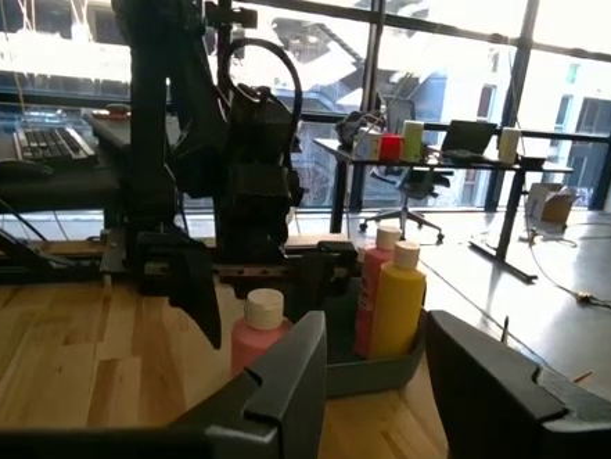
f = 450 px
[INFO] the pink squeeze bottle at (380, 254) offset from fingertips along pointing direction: 38.0cm
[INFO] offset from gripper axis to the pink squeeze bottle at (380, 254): right 3.3cm; down 13.0cm
